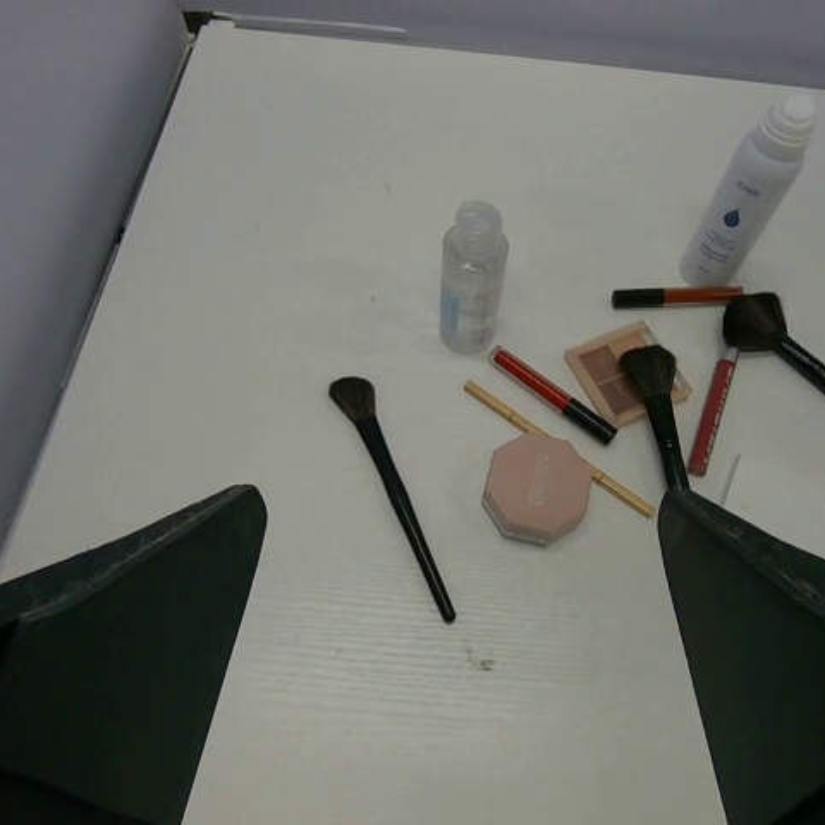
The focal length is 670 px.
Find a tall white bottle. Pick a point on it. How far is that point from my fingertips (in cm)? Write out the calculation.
Where the fingertips would meet: at (461, 500), depth ≈ 14.9 cm
Tall white bottle: at (765, 164), depth ≈ 41.6 cm
Ahead = object depth - fingertip depth = 41.6 - 14.9 = 26.7 cm
Right of the fingertips ≈ 18.0 cm
Down from the fingertips ≈ -17.9 cm
Straight-line distance = √(ahead² + right² + down²) = √(26.7² + 18.0² + (-17.9)²) = 36.8 cm
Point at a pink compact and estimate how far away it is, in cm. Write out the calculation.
Location: (537, 482)
Edges: (526, 540), (548, 437)
Apparent span = √((548 - 526)² + (540 - 437)²) = 105 px
Physical span ≈ 6.5 cm
Depth = focal length × physical span / apparent span = 670 × 6.5 / 105 = 41.5 cm
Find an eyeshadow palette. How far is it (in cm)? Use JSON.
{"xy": [593, 361], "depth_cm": 47.6}
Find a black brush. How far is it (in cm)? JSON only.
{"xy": [353, 394], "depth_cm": 44.4}
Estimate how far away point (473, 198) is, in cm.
54.9
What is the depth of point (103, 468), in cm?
41.9
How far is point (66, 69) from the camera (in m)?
0.478
